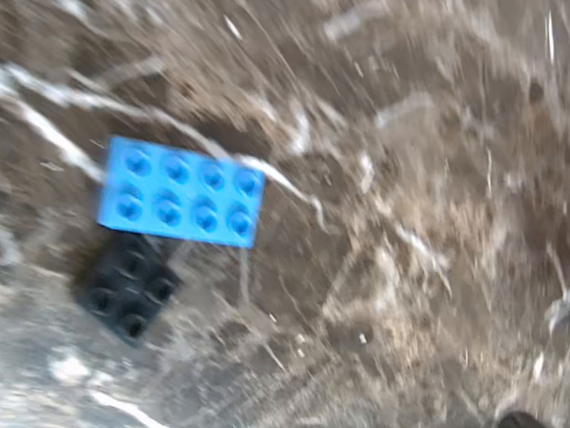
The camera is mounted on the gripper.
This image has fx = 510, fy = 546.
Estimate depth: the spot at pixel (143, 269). roughly 200 mm
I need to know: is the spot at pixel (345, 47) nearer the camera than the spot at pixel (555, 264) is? yes
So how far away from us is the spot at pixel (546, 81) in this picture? roughly 340 mm
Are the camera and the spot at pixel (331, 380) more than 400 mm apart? no
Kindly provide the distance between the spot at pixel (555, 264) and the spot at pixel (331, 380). roughly 187 mm
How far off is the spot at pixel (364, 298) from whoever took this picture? roughly 285 mm
